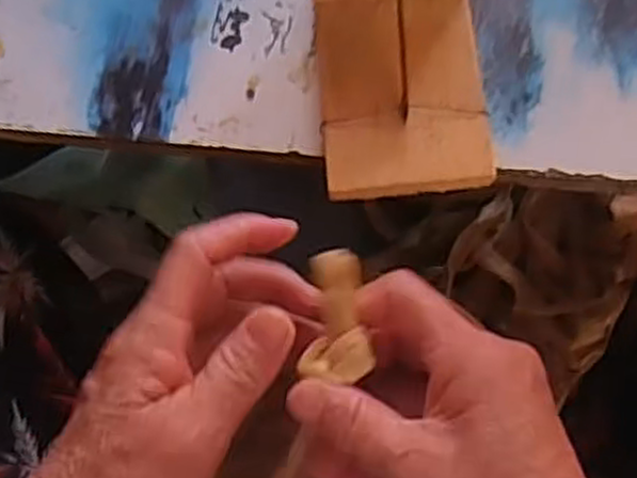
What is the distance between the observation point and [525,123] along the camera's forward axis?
1.185 ft

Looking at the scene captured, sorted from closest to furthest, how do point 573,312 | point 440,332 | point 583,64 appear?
1. point 440,332
2. point 583,64
3. point 573,312

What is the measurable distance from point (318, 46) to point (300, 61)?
1.1 centimetres

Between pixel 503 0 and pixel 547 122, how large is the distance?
0.069m

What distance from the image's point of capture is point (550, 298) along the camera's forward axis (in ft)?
2.381

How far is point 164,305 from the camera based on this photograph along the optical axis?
0.291 meters

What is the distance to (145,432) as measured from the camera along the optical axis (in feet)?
0.879

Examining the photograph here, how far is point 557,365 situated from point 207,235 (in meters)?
0.524

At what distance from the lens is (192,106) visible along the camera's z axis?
1.216 feet

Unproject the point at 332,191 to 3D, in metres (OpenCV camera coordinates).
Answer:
(0.006, -0.021, 0.343)

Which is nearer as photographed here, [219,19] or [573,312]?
[219,19]

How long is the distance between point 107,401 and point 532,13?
262mm

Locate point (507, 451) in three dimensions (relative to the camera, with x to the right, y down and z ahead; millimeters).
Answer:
(63, 71, 267)

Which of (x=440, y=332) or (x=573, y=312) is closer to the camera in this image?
(x=440, y=332)

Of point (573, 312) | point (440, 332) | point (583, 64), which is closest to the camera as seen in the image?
point (440, 332)

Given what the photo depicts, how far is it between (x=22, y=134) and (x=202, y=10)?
10.3cm

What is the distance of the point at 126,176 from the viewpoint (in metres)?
0.670

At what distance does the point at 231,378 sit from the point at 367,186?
10.7 centimetres

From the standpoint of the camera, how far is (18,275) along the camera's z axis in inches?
17.12

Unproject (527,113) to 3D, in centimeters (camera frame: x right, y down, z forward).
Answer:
(9.7, -5.8, 36.3)

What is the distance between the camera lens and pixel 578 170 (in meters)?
0.353

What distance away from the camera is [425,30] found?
366 millimetres
